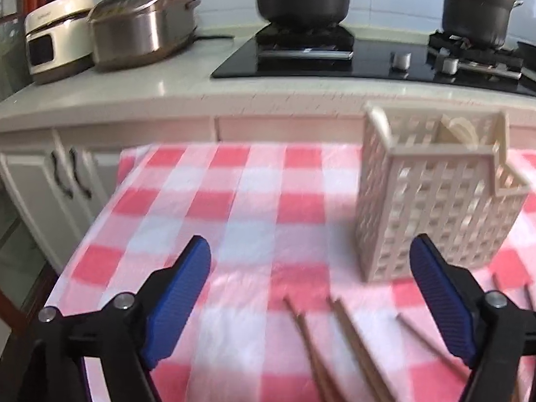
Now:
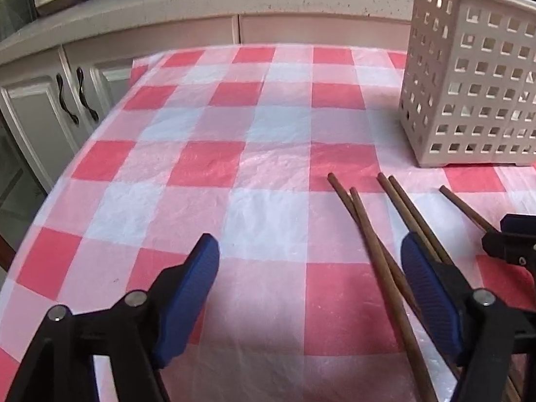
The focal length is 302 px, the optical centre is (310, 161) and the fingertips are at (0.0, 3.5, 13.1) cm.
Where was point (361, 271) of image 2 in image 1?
[305, 382]
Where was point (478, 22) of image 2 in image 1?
[412, 173]
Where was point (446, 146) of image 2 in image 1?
[391, 268]
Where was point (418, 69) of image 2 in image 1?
[365, 199]
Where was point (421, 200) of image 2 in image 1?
[365, 318]
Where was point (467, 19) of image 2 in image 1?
[400, 173]
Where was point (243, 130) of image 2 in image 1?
[215, 247]
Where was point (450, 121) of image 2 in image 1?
[392, 250]
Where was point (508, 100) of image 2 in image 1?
[449, 227]
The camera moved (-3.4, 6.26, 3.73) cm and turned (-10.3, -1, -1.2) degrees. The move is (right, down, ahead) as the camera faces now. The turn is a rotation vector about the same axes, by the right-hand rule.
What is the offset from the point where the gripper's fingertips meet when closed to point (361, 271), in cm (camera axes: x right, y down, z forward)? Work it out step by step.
Same point in image 1: (305, 382)
Lens distortion: too large to triangulate
Estimated depth ≈ 16.9 cm
Right of the camera ≈ 3.0 cm
Down from the camera ≈ 6.5 cm
Offset = (right, down, depth) - fingertips = (3.0, 6.5, 16.9) - (0.0, 3.5, 13.1) = (3.0, 3.0, 3.8) cm
Is that point where the fingertips would close? no
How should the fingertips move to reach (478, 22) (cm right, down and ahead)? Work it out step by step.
Same point in image 1: (412, 173)
Lens distortion: too large to triangulate
Estimated depth ≈ 15.2 cm
Right of the camera ≈ 10.4 cm
Down from the camera ≈ -8.7 cm
Offset = (right, down, depth) - fingertips = (10.4, -8.7, 15.2) - (0.0, 3.5, 13.1) = (10.4, -12.2, 2.1) cm
Is that point where the fingertips would close? no
